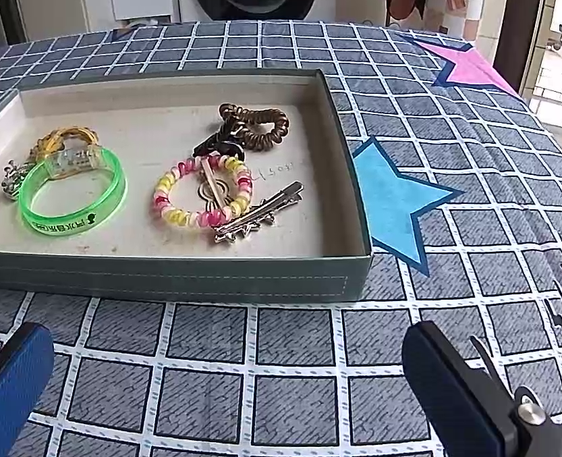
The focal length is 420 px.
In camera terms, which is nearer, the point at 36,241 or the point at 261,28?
the point at 36,241

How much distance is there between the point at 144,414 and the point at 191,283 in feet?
0.22

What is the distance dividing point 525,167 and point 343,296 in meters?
0.22

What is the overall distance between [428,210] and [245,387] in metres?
0.17

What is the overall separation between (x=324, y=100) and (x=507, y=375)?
0.24 m

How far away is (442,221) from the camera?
0.26 metres

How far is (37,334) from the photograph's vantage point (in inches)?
3.39

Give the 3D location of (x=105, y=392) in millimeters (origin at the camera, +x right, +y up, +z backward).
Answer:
(-80, -78, -172)

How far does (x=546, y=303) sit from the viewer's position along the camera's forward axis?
0.21 metres

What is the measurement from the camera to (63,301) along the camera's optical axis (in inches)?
8.13

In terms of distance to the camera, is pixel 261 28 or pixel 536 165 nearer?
pixel 536 165

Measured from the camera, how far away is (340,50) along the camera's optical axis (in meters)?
0.46

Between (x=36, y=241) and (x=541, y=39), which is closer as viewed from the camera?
(x=36, y=241)

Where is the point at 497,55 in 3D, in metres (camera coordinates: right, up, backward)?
(0.720, 0.538, -1.130)

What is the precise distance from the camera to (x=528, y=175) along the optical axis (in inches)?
11.89

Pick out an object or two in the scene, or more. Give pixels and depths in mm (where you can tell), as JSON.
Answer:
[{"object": "small silver ornament", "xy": [12, 179], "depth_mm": 254}, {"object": "brown spiral hair tie", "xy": [262, 125]}, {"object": "silver metal hair clip", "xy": [258, 213], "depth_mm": 245}]

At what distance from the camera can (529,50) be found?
1.03 meters

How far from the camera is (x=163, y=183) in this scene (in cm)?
26.0
